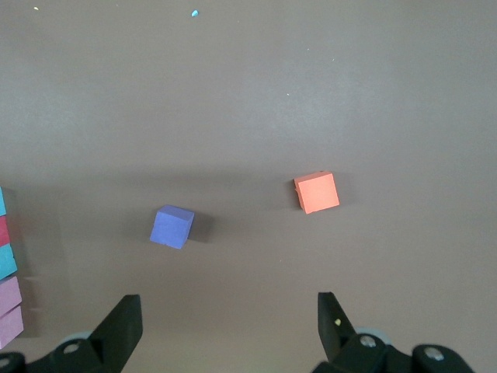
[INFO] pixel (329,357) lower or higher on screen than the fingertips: lower
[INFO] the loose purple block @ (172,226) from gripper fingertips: 40.6 centimeters
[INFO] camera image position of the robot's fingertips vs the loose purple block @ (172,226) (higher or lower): lower
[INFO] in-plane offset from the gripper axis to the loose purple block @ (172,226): left 12.8 centimeters, then down 5.5 centimeters
